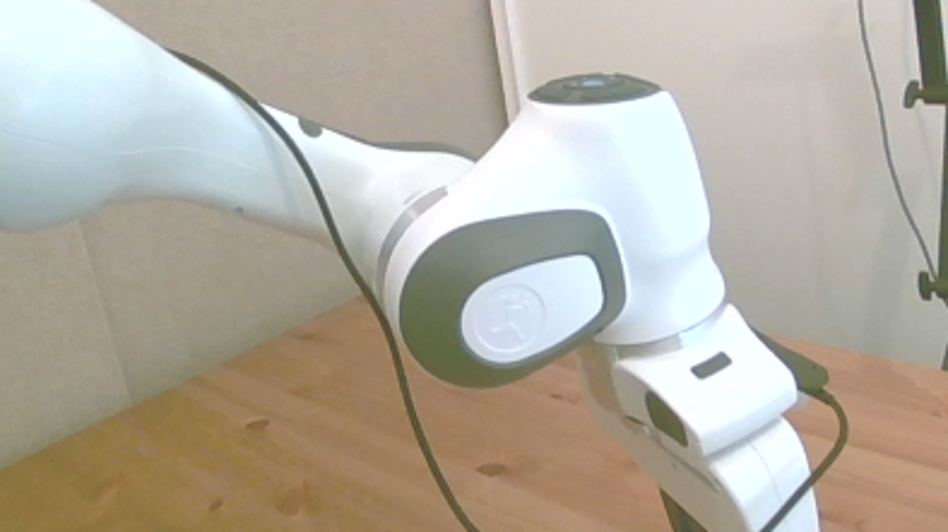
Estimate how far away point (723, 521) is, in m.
0.498
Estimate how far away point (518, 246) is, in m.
0.432
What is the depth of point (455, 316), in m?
0.429
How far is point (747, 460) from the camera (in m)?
0.463
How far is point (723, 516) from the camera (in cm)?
49.5
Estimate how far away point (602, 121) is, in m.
0.452
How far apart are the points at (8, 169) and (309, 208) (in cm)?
18.1
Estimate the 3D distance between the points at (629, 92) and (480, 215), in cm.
9.3
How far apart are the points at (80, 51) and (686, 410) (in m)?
0.309
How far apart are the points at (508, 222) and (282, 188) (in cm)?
14.2
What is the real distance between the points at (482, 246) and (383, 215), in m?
0.089
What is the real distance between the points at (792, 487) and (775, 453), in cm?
1.9
